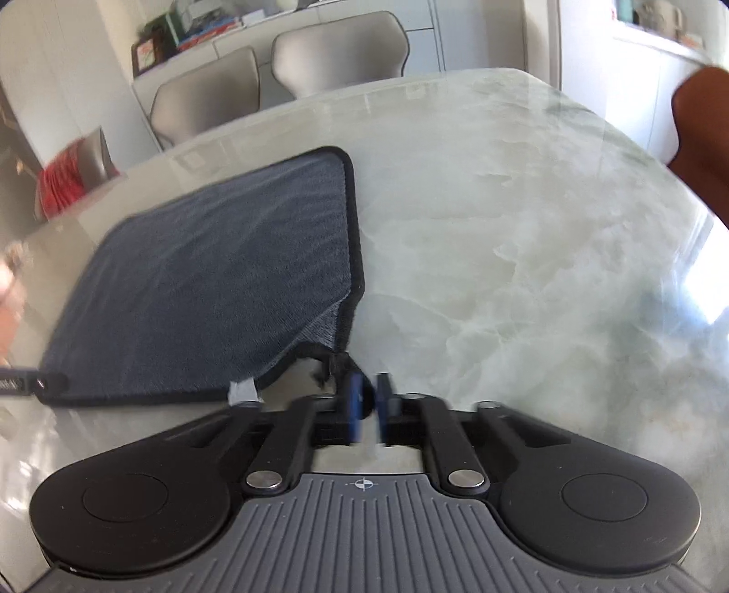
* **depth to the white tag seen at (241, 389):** 7.2 inches.
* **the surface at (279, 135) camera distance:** 17.5 inches.
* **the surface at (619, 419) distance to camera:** 5.0 inches.
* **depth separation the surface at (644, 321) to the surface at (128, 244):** 7.2 inches.
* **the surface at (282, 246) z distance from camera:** 10.1 inches.
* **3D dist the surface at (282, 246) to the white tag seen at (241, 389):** 4.7 inches.
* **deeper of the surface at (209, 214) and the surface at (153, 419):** The surface at (209, 214).
